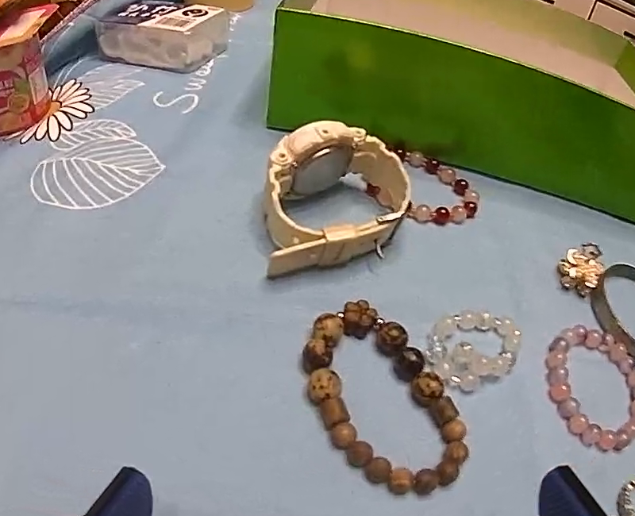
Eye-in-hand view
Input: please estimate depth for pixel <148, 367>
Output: 16.2 centimeters
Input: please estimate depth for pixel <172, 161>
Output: 24.2 centimeters
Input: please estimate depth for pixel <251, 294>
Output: 18.9 centimeters
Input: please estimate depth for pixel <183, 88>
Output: 29.6 centimeters
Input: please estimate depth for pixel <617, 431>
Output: 16.1 centimeters
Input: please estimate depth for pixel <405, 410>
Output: 16.2 centimeters
